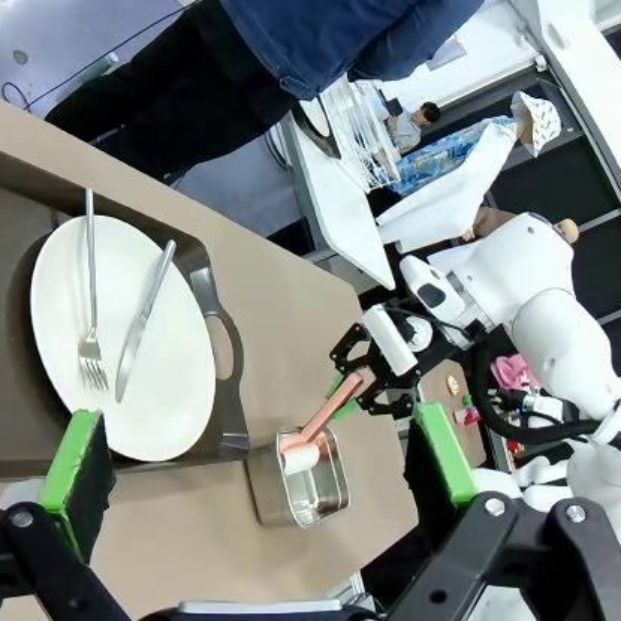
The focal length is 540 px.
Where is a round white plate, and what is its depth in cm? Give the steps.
Position in the image: (160, 418)
Edges: (64, 223), (179, 454)
Span in pixels = √((179 - 64)² + (454 - 223)²) = 258 px
Real span ≈ 25.1 cm
Depth = focal length × real span / span in pixels = 540 × 25.1 / 258 = 52.5 cm
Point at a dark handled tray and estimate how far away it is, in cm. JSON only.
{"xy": [2, 418], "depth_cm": 38.3}
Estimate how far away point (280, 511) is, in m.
0.593
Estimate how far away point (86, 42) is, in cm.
220.2
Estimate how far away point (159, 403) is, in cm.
53.5
